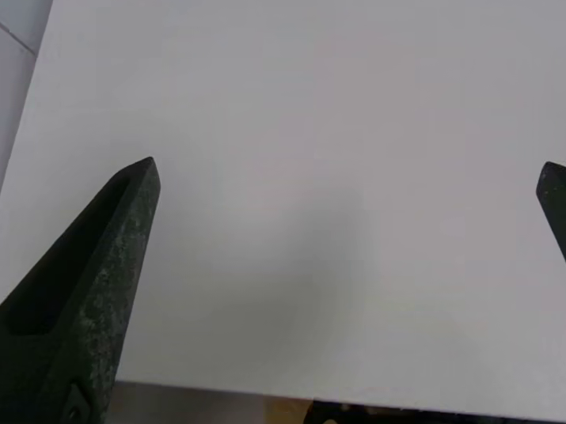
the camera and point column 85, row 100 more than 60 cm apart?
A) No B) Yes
A
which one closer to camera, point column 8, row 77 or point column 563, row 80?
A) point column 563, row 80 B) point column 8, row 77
A
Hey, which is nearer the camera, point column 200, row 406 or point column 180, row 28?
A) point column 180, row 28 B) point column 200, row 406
B
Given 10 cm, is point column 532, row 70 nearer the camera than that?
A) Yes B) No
B
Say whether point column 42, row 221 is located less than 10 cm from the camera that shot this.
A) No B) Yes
A
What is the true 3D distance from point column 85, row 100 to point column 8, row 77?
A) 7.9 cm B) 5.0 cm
B
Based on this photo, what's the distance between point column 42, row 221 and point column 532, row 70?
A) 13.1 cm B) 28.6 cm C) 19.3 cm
B
